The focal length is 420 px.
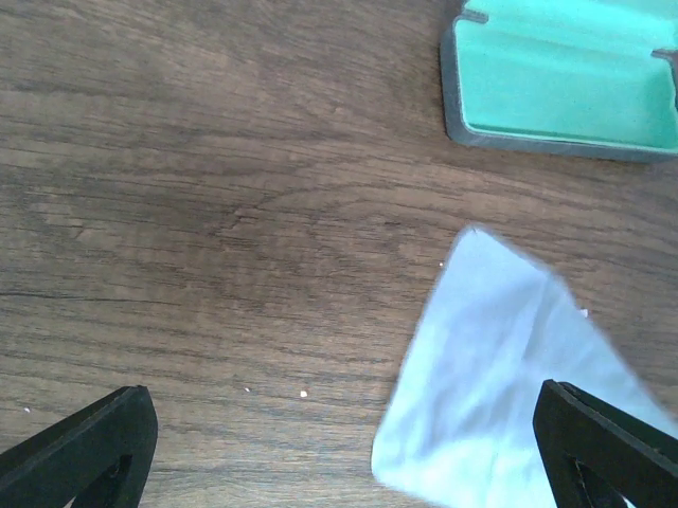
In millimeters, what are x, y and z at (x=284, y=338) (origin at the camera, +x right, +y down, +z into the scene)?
(-26, 36, 183)

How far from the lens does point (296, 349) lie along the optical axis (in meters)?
0.184

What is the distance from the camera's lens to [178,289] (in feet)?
0.568

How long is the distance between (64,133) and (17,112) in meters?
0.018

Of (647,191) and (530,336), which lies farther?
(647,191)

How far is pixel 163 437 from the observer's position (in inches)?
6.46

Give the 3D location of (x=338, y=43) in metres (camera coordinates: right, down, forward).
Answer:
(-0.003, -0.109, 0.211)

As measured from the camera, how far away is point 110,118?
0.174 metres

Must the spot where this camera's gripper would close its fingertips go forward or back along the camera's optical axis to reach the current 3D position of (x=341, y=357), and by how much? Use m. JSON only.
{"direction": "forward", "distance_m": 0.095}

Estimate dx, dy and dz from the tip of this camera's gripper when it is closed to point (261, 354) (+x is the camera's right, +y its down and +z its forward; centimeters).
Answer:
(-3.6, 0.7, 8.5)

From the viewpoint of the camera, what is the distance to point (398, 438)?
0.193 meters

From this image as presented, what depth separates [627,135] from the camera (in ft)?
0.842

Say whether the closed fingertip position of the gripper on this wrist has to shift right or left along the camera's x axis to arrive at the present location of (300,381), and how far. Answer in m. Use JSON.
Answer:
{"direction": "left", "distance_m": 0.020}

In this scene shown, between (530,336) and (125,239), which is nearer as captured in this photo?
(125,239)

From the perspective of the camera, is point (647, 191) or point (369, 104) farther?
point (647, 191)

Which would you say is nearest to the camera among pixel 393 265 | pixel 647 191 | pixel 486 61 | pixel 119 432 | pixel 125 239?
pixel 119 432

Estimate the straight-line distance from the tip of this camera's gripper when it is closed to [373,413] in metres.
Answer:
0.104

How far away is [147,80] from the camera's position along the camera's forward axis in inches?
7.11

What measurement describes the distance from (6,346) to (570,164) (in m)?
0.291

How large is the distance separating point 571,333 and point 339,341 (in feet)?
0.443

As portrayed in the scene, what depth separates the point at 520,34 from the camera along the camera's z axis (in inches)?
9.08

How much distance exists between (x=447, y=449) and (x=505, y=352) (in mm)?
57

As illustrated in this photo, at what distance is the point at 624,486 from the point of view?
0.065m

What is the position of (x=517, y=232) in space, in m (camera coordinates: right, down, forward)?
(0.096, -0.014, 0.228)

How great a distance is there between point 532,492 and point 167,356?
19.1 centimetres

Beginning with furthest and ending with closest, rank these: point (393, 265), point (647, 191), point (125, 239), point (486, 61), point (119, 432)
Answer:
point (647, 191) → point (486, 61) → point (393, 265) → point (125, 239) → point (119, 432)

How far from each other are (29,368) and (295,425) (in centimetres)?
10.5
